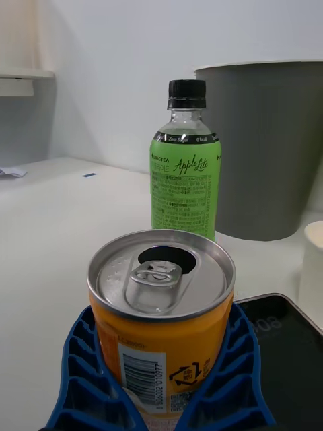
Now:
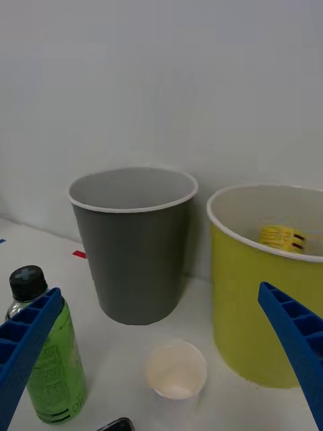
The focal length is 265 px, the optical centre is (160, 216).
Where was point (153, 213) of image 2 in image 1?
[311, 68]
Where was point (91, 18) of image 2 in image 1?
out of view
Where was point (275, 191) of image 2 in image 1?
out of view
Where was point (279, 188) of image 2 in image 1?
out of view
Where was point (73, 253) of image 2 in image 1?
hidden
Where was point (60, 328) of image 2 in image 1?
[217, 157]
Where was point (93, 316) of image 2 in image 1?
hidden
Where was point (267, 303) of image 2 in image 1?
out of view
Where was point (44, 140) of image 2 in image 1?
[143, 66]
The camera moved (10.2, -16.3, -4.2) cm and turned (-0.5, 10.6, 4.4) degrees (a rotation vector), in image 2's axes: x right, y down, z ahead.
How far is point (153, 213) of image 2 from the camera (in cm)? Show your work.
In image 1: (311, 68)
Lens distortion: small
Corrected for the turn = (311, 68) rotated by (0.5, -10.6, -4.4) degrees = (242, 68)
Disparity in y = 68 − 213 = -145 px
Pixels from centre = 68 − 216 = -148 px
Depth = (focal length × move down − pixels from centre × move ahead) ÷ disparity = (265 × (-16.3) − (-148) × (-4.2)) ÷ (-145) = (-4319.5 − 621.6) ÷ (-145) = -4941.1 ÷ (-145) = 34.1 cm
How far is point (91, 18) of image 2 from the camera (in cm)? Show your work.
In image 1: out of view, so can't triangulate
Estimated depth ≈ 45.2 cm
